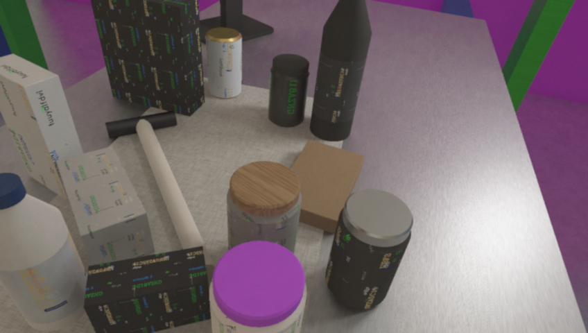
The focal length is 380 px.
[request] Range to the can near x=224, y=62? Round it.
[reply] 71 centimetres
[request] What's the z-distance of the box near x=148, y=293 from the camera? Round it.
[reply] 35 centimetres
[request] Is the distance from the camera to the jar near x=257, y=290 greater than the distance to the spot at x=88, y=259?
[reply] no
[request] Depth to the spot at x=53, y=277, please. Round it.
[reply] 34 centimetres
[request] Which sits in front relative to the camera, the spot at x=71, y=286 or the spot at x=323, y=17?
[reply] the spot at x=71, y=286
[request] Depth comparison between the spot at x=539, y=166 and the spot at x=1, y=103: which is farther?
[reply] the spot at x=539, y=166
